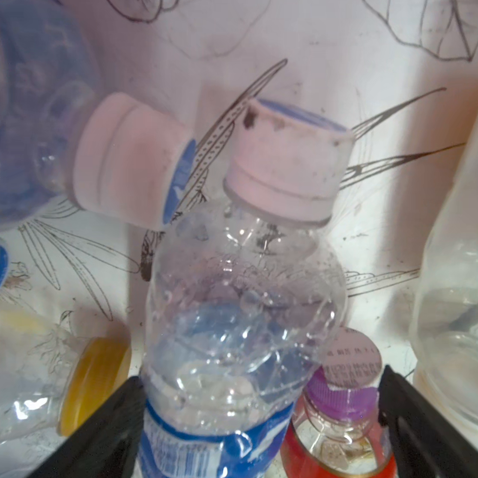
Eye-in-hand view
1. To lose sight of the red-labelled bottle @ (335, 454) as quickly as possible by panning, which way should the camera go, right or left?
Left
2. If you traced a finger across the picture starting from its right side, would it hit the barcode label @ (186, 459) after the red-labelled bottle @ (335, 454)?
Yes
